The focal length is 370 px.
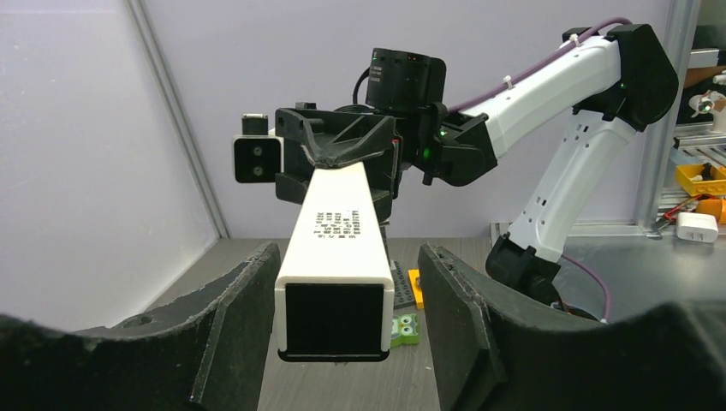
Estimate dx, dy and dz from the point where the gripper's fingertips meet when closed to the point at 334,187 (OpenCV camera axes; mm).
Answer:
(-9, -27, 14)

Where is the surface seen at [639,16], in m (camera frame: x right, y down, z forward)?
(0.458, -0.315, 0.607)

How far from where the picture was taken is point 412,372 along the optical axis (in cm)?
53.4

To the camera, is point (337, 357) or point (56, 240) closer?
point (337, 357)

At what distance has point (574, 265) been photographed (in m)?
0.674

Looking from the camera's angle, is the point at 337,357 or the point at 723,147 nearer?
the point at 337,357

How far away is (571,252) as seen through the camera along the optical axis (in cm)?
70.8

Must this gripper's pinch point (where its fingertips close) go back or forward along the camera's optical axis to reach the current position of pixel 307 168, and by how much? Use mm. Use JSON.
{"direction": "forward", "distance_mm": 140}

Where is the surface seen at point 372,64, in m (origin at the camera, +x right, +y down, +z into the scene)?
(0.009, -0.127, 0.331)

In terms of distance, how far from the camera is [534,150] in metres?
0.740

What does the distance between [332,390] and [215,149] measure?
2.176 feet

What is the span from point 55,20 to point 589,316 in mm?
1041

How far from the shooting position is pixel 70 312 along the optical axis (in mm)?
667

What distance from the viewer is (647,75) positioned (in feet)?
1.328

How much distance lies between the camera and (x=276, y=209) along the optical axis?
96.9cm

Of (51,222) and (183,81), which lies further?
(183,81)

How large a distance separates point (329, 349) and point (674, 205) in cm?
95.8

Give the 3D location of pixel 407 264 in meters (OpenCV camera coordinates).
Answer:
(0.094, 0.120, 0.773)

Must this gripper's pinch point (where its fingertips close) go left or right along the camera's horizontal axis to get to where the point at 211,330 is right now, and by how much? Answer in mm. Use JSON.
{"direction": "left", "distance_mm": 26}

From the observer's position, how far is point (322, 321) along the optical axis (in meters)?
0.090

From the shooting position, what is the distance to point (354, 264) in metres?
0.094

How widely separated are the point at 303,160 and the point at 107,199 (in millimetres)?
653

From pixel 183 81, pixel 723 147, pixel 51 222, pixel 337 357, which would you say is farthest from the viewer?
pixel 723 147

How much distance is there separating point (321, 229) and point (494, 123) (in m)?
0.320

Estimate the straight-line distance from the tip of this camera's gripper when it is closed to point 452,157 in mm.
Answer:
237

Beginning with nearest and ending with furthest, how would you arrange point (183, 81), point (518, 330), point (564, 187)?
point (518, 330) < point (564, 187) < point (183, 81)

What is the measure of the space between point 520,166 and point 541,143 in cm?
6.1
